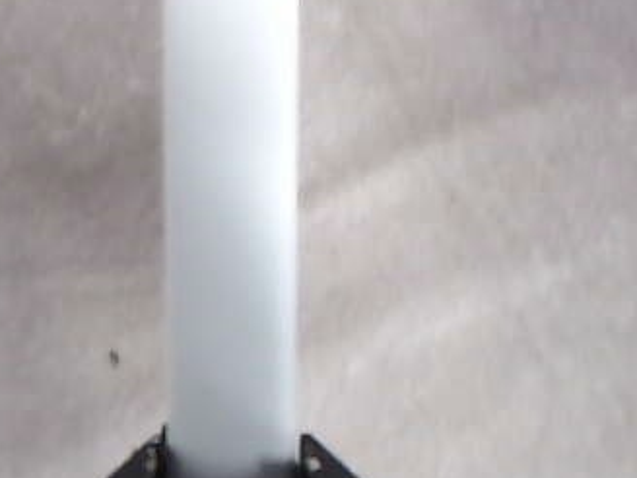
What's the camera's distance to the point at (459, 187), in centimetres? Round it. 34
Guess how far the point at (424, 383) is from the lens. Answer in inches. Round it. 12
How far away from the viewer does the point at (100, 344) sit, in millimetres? 293
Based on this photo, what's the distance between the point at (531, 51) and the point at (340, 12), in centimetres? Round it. 8
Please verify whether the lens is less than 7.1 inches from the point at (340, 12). No.
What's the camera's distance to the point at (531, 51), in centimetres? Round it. 36
